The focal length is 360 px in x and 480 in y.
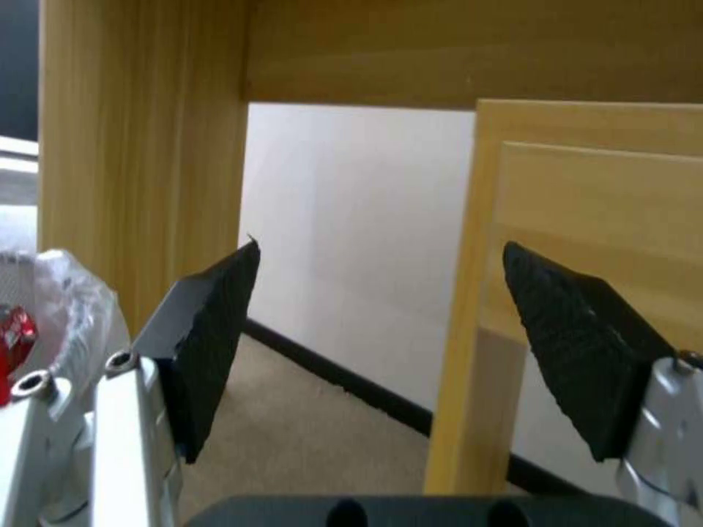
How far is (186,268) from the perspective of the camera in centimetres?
78.2

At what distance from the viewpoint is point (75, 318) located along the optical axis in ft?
1.093
